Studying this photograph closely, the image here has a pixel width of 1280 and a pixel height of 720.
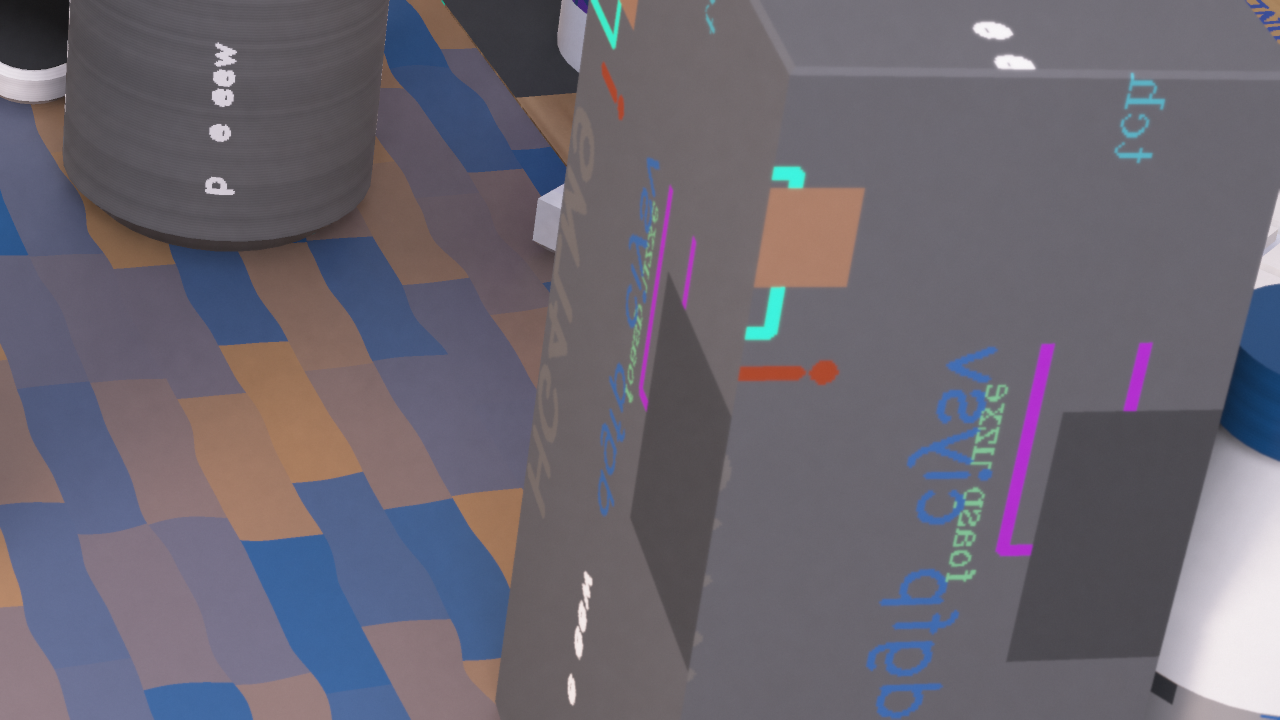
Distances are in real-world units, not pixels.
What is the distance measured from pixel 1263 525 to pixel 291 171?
269mm

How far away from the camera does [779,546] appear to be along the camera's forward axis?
467 millimetres

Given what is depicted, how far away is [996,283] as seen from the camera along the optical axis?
45.1 centimetres

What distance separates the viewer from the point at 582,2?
79.0cm

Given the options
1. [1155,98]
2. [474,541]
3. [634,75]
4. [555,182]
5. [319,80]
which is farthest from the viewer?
[555,182]

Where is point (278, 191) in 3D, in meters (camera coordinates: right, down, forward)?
(-0.072, -0.034, 0.701)

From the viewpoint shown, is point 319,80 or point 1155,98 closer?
point 1155,98

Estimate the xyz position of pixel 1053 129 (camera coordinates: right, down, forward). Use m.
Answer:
(0.052, -0.029, 0.440)

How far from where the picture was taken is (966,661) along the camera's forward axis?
0.486 metres

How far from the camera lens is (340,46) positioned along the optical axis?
0.692 meters

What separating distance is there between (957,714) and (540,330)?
0.746 feet

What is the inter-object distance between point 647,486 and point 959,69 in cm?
9.1

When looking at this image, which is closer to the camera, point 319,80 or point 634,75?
point 634,75

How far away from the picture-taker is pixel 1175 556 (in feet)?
1.586

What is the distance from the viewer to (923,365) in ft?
1.496

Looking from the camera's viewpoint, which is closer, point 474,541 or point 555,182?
point 474,541

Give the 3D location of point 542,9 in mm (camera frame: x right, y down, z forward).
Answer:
(-23, -82, 822)

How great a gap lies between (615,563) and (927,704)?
0.177 ft

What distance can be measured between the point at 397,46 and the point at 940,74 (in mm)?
379

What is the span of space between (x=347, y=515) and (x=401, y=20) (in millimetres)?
202

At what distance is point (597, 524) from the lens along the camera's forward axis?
52.4 cm

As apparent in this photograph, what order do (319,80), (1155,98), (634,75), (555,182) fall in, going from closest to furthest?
(1155,98), (634,75), (319,80), (555,182)

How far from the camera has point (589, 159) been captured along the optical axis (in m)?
0.527
